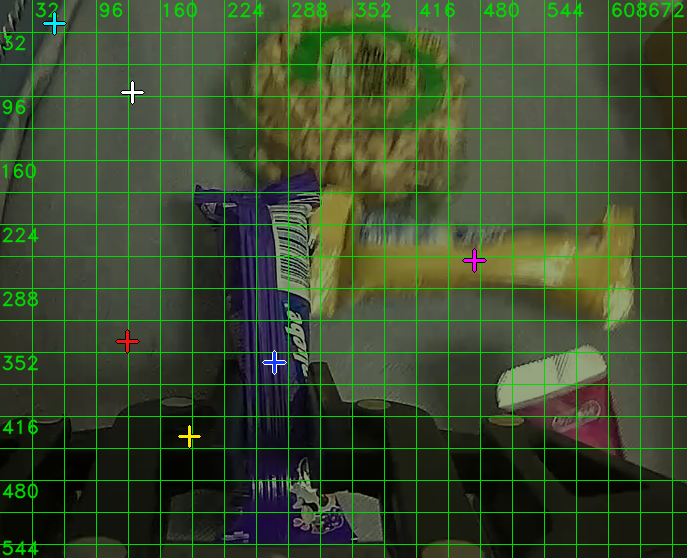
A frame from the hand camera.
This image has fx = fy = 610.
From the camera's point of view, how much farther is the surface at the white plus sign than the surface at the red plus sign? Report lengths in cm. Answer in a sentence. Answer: The surface at the white plus sign is 4 centimeters farther back.
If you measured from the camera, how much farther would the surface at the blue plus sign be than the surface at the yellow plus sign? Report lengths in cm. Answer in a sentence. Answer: The surface at the blue plus sign sits 4 centimeters further back.
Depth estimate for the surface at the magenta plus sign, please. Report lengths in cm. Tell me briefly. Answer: Roughly 19 centimeters from the viewpoint.
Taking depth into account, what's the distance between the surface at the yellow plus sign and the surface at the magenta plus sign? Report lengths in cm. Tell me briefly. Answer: About 12 centimeters, straight-line.
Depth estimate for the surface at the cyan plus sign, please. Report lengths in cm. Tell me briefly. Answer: Maybe 22 centimeters.
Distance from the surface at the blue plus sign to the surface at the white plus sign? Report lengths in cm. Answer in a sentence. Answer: It's about 14 centimeters.
